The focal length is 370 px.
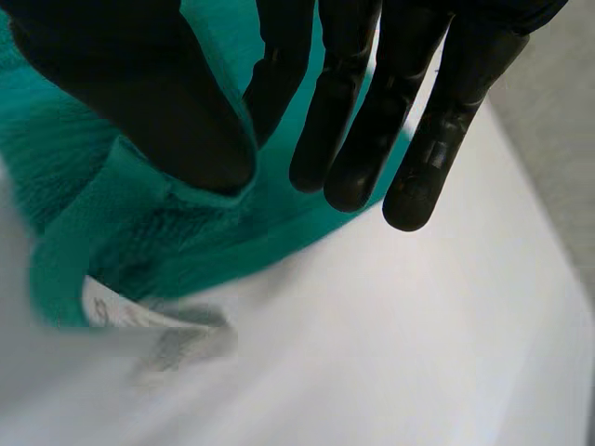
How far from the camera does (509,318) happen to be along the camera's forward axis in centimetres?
36.5

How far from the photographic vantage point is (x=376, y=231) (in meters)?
0.27

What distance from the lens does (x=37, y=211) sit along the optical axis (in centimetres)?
14.7

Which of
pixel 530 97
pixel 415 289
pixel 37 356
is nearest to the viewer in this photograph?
pixel 37 356

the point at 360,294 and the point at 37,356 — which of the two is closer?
the point at 37,356

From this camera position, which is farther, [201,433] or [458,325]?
[458,325]

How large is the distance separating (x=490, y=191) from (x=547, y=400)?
0.24m

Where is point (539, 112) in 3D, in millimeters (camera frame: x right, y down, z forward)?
(374, -163, 553)

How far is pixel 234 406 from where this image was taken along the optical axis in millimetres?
170

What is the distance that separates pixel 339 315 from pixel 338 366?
0.03m

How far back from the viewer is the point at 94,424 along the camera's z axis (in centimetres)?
13.8

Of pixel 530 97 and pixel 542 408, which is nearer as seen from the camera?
pixel 542 408

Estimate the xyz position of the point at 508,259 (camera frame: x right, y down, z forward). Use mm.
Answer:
(242, 45, 411)

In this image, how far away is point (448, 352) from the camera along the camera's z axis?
0.28m

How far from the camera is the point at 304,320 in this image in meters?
0.21

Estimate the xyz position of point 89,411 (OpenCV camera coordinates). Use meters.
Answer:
(-0.078, 0.073, 0.138)

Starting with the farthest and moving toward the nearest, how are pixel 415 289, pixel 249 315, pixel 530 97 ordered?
pixel 530 97 > pixel 415 289 > pixel 249 315

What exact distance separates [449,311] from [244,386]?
193mm

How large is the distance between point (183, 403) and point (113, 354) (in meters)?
0.04

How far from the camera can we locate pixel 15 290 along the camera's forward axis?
136 millimetres

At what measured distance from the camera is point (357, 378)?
0.22 meters

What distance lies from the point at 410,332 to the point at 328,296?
0.08m

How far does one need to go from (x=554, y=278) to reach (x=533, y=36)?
350mm
